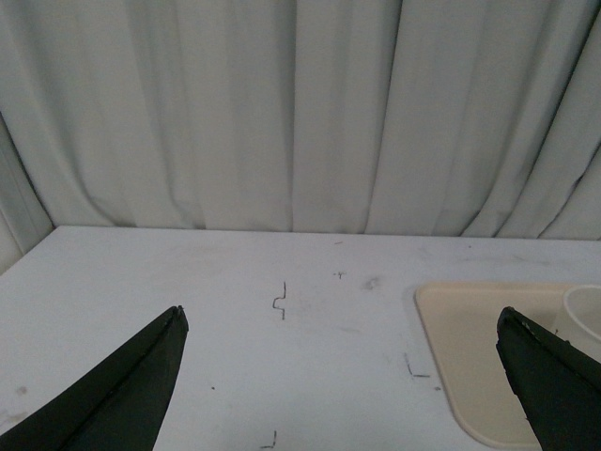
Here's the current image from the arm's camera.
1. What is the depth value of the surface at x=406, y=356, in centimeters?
It's 40.6 centimeters away.
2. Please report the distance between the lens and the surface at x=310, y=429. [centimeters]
33.5 centimeters.
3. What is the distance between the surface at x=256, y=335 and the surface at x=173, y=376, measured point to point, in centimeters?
That's roughly 34.8 centimeters.
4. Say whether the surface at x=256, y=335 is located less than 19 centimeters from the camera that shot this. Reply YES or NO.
NO
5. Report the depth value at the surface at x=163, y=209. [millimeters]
594 millimeters, roughly.
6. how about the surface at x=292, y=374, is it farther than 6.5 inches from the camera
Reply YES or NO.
YES
